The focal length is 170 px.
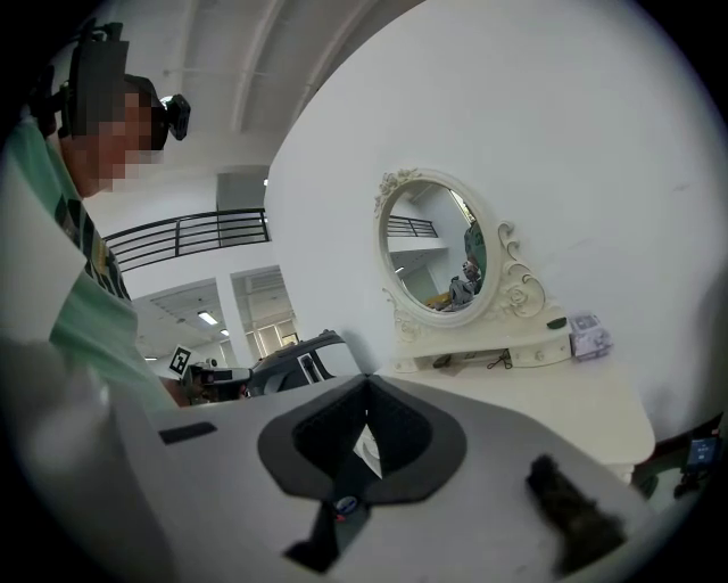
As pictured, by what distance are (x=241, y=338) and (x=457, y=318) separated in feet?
8.546

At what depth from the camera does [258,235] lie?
2.852 meters

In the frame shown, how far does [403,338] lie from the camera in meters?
0.866

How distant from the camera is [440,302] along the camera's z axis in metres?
0.704

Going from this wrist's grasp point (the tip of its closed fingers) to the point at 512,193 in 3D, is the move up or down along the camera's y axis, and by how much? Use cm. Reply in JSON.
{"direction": "up", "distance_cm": 35.4}

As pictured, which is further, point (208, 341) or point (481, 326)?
point (208, 341)

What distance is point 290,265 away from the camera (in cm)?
211.9

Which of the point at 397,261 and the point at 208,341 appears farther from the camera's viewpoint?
the point at 208,341

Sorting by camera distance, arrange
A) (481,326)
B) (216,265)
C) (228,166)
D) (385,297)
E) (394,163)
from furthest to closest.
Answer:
(228,166), (216,265), (385,297), (394,163), (481,326)

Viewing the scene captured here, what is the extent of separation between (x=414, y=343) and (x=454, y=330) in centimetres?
23.1

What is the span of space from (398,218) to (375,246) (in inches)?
7.19

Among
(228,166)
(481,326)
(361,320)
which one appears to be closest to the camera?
(481,326)

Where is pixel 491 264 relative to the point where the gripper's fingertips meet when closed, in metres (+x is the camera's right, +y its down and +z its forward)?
(0.421, -0.142, 0.385)

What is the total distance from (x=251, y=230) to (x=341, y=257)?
2.754 metres

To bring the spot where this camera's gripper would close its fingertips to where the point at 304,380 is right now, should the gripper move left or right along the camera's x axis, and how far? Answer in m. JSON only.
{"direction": "left", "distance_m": 0.329}

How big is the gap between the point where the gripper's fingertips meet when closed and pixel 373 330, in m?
0.975

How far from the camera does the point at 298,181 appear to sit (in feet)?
4.836

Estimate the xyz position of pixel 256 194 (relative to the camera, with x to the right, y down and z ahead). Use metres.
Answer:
(-2.560, -2.279, 3.308)

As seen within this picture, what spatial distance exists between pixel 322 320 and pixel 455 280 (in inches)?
52.66

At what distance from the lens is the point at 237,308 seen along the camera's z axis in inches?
84.59

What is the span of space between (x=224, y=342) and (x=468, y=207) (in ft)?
25.314

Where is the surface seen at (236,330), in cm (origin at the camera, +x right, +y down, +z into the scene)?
(-182.5, 54.7, 205.1)

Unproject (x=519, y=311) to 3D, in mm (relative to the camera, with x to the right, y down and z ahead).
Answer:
(497, 64, 450)

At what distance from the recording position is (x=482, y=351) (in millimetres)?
542

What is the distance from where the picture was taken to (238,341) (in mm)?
2027

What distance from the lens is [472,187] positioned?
0.471 meters

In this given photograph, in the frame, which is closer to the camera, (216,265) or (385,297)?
(385,297)
